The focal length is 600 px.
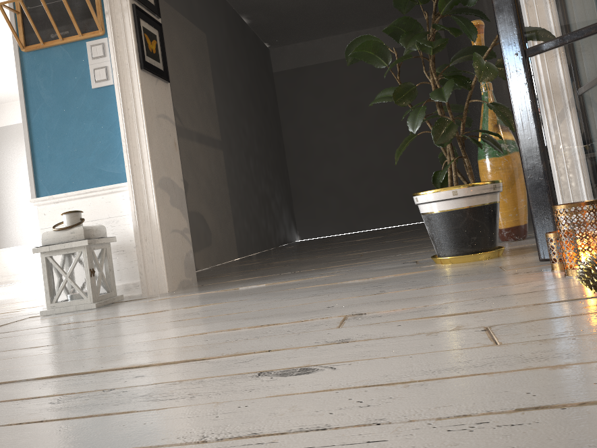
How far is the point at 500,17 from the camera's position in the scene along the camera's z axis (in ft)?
6.13

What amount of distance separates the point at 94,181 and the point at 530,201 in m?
2.24

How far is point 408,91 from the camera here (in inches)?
95.8

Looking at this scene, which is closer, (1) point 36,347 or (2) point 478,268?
(1) point 36,347

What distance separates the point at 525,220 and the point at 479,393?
233cm

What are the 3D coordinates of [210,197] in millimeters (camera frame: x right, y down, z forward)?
(-784, -238, 5304)

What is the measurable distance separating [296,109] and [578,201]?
7.52m

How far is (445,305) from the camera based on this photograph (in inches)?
56.5

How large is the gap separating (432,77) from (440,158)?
0.39 m

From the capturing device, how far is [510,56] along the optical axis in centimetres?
186

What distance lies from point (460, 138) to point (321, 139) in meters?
6.68

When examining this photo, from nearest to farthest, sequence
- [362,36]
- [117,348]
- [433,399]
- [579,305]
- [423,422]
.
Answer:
[423,422]
[433,399]
[579,305]
[117,348]
[362,36]

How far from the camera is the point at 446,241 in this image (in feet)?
7.68

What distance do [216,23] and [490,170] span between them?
434cm

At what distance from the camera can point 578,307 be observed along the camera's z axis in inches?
46.3

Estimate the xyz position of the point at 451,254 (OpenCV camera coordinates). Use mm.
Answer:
(598, 119, 2344)

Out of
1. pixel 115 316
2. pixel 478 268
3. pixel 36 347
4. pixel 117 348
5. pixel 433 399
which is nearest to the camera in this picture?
pixel 433 399

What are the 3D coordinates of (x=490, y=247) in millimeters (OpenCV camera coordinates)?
(743, 89, 2324)

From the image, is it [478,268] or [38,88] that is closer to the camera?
[478,268]

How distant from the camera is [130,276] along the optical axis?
3144 mm

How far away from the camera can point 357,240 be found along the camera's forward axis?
5891mm

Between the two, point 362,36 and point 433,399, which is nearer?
point 433,399

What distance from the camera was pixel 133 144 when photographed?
3.09 meters
